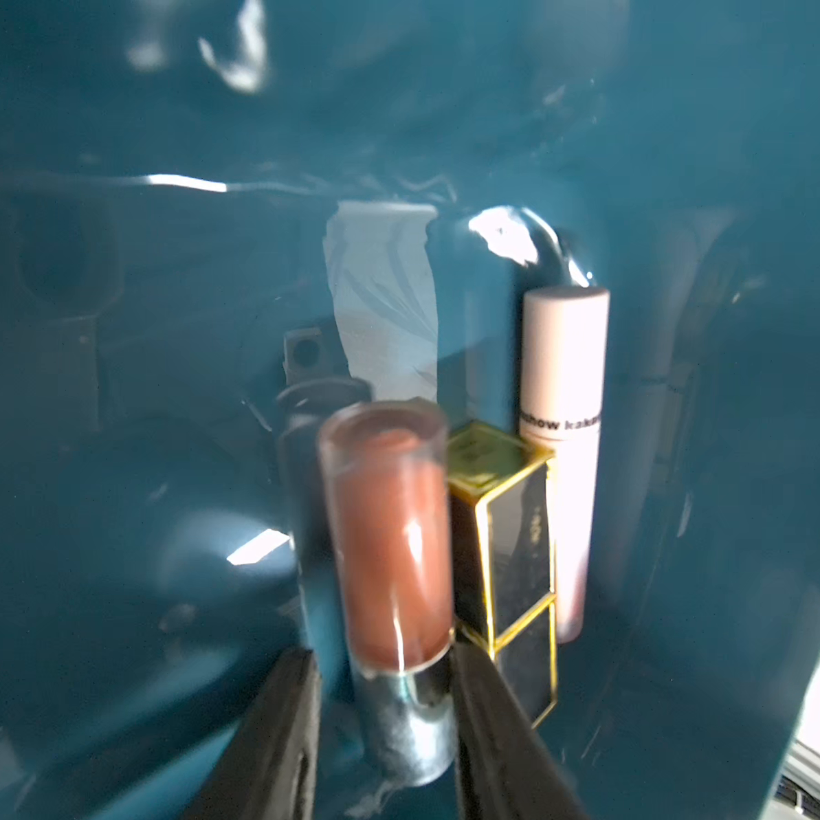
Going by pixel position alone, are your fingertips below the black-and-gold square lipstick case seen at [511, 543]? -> Yes.
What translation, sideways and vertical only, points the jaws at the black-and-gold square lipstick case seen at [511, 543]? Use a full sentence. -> The in-plane displacement between the gripper axis and the black-and-gold square lipstick case seen at [511, 543] amounts to 27 mm to the right and 21 mm up.
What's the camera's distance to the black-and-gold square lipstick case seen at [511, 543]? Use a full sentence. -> The distance between the camera and the black-and-gold square lipstick case seen at [511, 543] comes out to 97 mm.
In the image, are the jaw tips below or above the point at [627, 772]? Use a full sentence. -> The jaw tips appear above the point at [627, 772] in the image.
